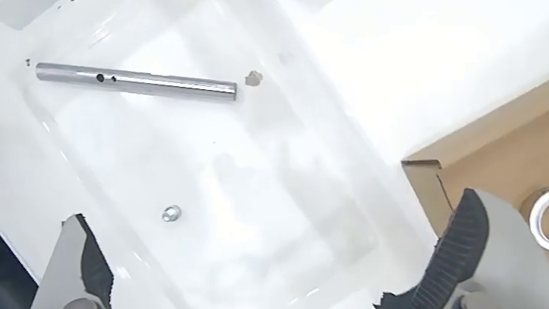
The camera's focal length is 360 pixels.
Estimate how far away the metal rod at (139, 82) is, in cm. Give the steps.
Real size ≈ 15.7 cm
Opposite edges: (36, 72), (236, 93)
Size in the image = √((236 − 36)² + (93 − 72)²) = 201 px
Depth = focal length × real size / size in the image = 360 × 15.7 / 201 = 28.1 cm
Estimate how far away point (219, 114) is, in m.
0.288
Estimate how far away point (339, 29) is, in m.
0.285
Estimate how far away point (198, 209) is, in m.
0.294
